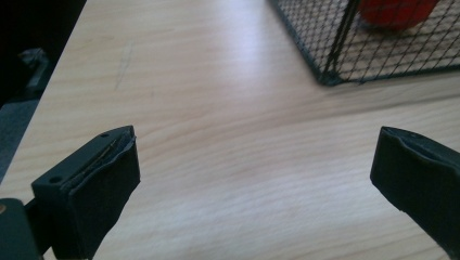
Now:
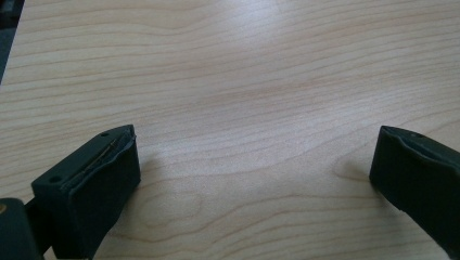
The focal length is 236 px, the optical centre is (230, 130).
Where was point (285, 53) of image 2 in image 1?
[203, 192]
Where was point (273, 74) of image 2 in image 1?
[190, 212]
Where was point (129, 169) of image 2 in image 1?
on the gripper
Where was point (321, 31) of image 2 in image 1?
[234, 171]
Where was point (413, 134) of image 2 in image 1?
on the gripper
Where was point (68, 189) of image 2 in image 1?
on the gripper
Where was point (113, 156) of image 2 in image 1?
on the gripper
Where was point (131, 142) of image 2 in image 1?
on the gripper
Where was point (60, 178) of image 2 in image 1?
on the gripper
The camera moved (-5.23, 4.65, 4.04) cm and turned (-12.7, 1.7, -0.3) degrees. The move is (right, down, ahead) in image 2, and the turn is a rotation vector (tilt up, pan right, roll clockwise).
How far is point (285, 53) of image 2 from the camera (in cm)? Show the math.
Same point in image 1: (203, 192)
Lens distortion: small
Corrected for the turn = (203, 192) rotated by (12.7, -1.7, 0.3) degrees = (197, 138)
Shift in x = 197 - 285 = -88 px
Pixels from centre = 197 - 230 = -33 px
Depth = (focal length * move right - pixels from centre * move ahead) / shift = (236 * (-5.23) - (-33) * 4.04) / (-88) = (-1234.28 - (-133.32)) / (-88) = -1100.96 / (-88) = 12.5 cm
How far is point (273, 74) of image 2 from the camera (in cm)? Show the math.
Same point in image 1: (190, 212)
Lens distortion: small
Corrected for the turn = (190, 212) rotated by (12.7, -1.7, 0.3) degrees = (185, 157)
Shift in x = 185 - 273 = -88 px
Pixels from centre = 185 - 230 = -45 px
Depth = (focal length * move right - pixels from centre * move ahead) / shift = (236 * (-5.23) - (-45) * 4.04) / (-88) = (-1234.28 - (-181.8)) / (-88) = -1052.48 / (-88) = 12.0 cm
